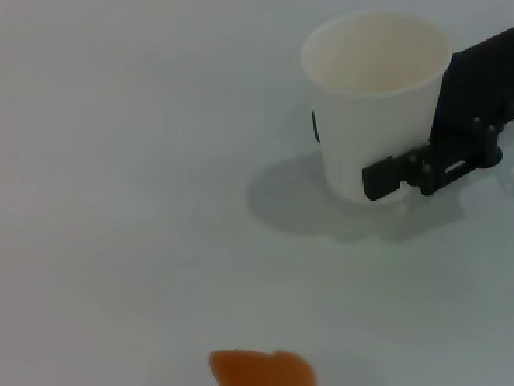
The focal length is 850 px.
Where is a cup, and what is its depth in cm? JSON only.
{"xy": [374, 98], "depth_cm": 40.5}
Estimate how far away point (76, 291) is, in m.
0.429
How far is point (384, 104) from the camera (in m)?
0.409
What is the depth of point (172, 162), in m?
0.512
